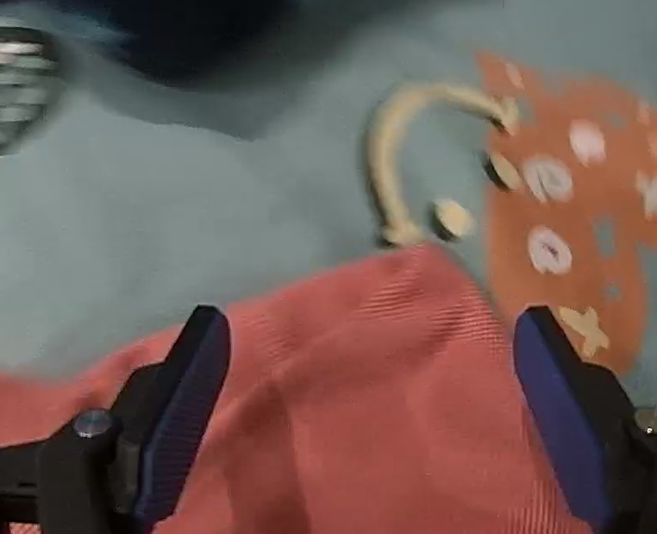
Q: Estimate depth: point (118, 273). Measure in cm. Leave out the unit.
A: 17.2
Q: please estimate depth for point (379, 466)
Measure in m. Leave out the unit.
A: 0.145
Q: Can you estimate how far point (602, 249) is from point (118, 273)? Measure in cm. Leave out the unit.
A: 17.3
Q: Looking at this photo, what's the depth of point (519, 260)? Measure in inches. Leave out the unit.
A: 7.0
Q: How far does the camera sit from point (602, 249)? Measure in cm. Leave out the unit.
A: 18.0
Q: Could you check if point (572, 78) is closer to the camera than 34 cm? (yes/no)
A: Yes
